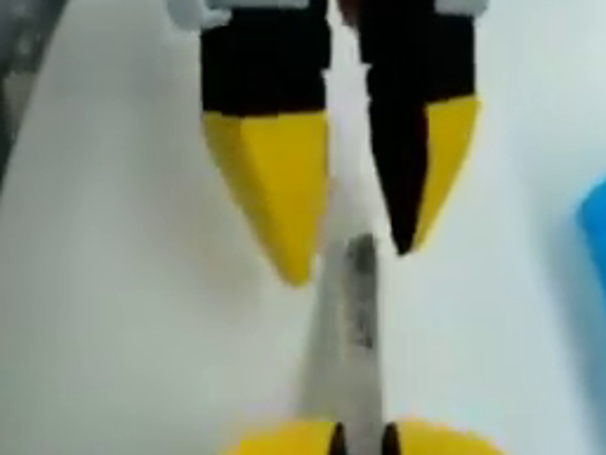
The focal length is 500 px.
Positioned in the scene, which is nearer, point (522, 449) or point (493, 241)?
point (522, 449)

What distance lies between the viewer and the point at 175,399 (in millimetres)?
132

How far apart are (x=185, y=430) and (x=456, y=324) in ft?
0.304

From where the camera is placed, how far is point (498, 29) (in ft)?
0.782

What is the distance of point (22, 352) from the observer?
126 millimetres

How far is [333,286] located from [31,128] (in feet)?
0.384

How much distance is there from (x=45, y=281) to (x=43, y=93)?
7.2cm

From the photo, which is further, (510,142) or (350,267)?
(510,142)

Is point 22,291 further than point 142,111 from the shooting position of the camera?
No

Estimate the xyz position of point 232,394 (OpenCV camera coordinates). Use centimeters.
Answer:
(-2.1, 4.8, 13.6)

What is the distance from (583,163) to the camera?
0.684 feet

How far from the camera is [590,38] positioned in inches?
10.31

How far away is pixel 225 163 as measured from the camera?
112mm

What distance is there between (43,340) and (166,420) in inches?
1.65

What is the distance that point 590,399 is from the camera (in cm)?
15.7

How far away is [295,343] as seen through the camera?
147 millimetres

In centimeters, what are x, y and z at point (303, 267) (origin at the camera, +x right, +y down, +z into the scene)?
(0.0, 1.0, 12.5)

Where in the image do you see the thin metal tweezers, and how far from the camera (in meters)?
(359,307), 0.148 meters
